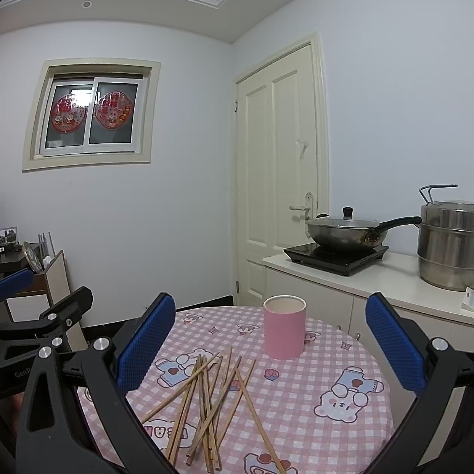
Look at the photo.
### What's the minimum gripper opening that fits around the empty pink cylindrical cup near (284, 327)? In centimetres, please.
Around 7.8 cm

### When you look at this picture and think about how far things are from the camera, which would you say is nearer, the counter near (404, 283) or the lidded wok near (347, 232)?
The counter

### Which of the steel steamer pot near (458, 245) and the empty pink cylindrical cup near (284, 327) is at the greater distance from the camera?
The steel steamer pot

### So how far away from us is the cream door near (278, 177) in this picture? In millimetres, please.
Around 1475 mm

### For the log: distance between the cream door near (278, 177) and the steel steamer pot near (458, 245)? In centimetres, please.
Around 115.2 cm

